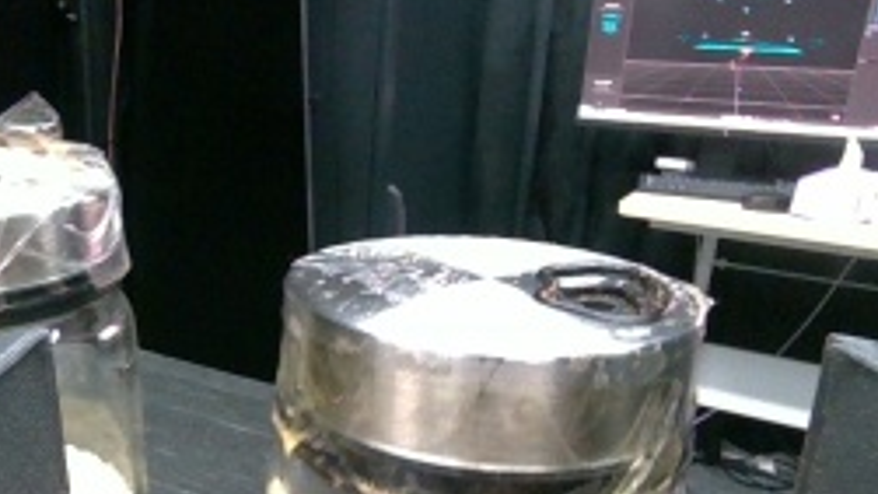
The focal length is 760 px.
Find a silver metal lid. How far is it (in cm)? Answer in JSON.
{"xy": [491, 352], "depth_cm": 7.7}
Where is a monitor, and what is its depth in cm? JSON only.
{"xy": [750, 40], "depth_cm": 149.5}
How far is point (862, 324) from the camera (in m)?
1.573
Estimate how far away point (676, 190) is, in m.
1.444
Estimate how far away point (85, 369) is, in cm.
14.7
